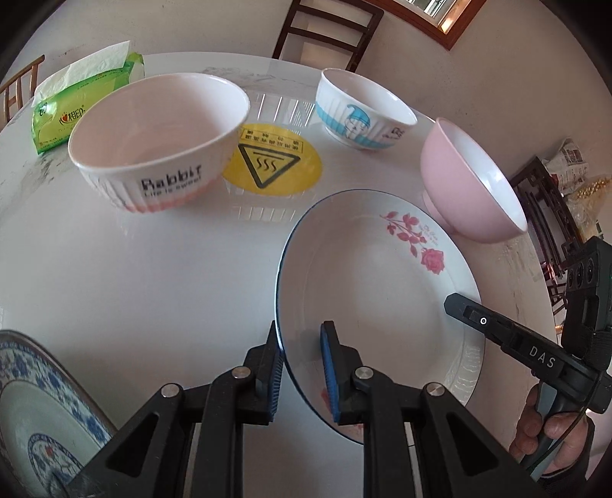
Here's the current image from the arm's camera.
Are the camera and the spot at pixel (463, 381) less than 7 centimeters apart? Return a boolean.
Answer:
False
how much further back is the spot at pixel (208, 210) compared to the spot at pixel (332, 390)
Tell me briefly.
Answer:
Estimated 7.1 centimeters.
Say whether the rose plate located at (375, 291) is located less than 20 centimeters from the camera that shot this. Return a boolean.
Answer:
True
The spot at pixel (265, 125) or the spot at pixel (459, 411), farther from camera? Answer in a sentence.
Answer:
It's the spot at pixel (265, 125).
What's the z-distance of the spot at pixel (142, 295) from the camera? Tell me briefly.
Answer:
Looks like 11.1 centimeters.
